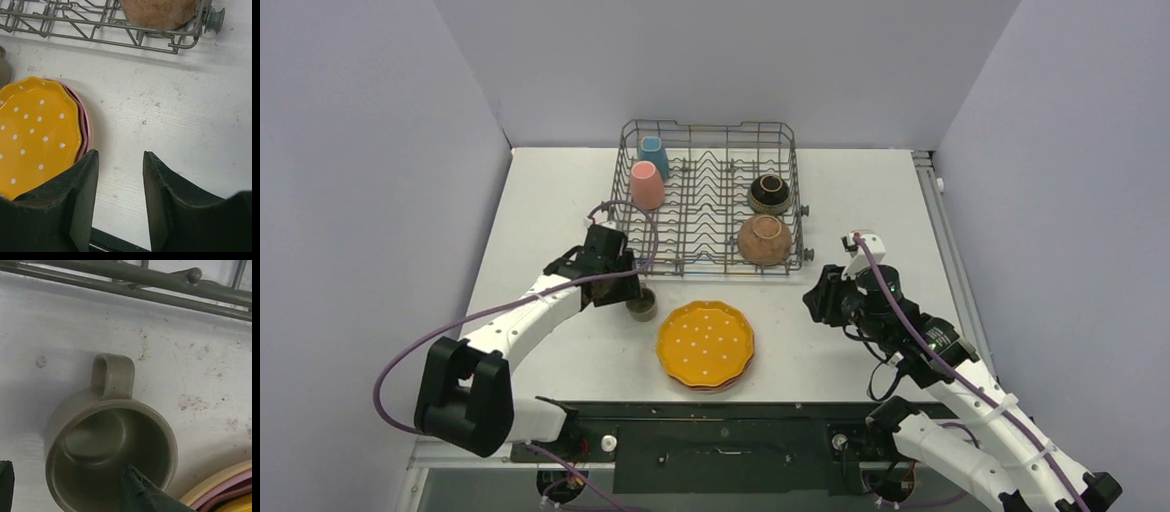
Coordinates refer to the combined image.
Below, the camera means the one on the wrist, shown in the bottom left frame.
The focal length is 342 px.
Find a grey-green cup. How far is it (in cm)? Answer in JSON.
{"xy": [110, 465], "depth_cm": 20.9}
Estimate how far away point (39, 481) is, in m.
0.22
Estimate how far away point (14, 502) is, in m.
0.23
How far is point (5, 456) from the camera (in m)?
0.21
